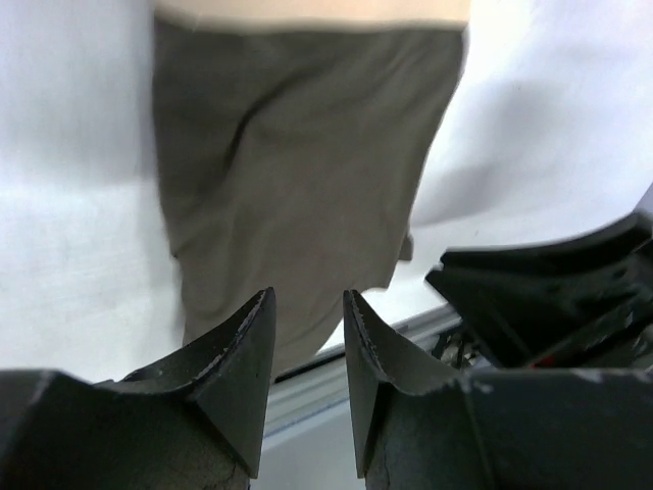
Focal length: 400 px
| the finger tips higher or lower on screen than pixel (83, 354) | higher |
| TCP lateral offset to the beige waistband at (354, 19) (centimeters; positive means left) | -1.7 |
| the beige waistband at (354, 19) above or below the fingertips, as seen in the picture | above |
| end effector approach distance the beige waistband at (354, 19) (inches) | 4.4 |
